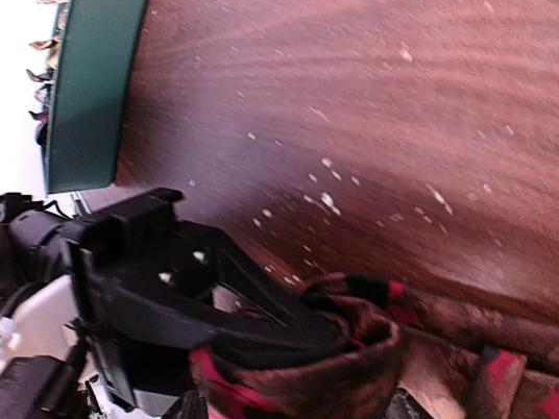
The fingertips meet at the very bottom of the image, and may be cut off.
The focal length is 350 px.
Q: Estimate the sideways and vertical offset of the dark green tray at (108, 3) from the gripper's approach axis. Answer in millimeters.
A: 180 mm to the left, 173 mm up
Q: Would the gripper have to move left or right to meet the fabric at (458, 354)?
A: Right
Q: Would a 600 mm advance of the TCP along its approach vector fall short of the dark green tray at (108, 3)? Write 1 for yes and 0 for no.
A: 0
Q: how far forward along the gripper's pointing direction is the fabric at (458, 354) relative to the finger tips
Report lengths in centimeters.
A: Approximately 1.0 cm
